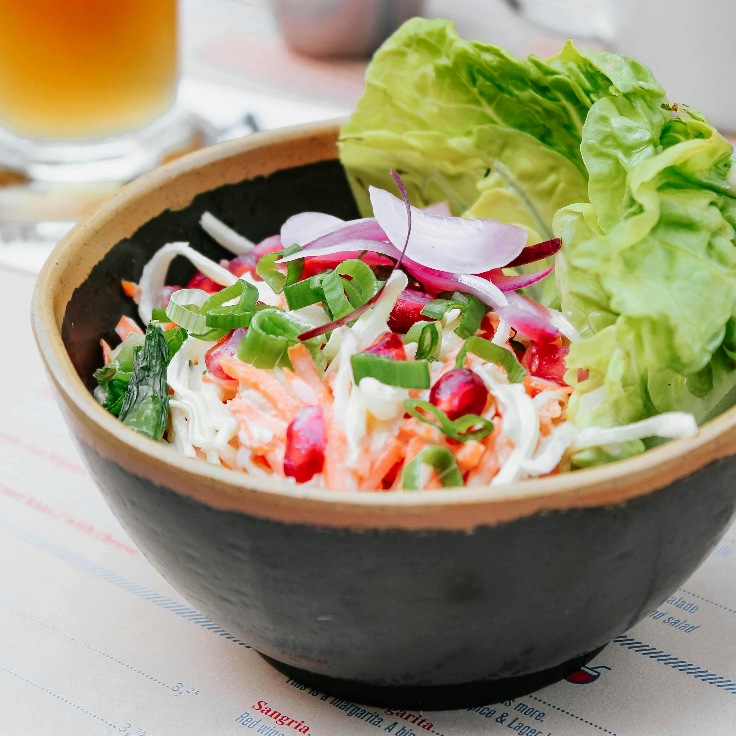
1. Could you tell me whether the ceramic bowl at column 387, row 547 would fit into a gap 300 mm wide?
Yes
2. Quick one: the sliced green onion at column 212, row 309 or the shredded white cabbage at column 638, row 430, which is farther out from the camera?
It's the sliced green onion.
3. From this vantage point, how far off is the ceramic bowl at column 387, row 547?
Looks like 28 cm.
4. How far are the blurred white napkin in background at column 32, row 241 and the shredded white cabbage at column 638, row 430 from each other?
Around 29 cm, point to point.
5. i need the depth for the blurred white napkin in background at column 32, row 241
Around 54 cm.
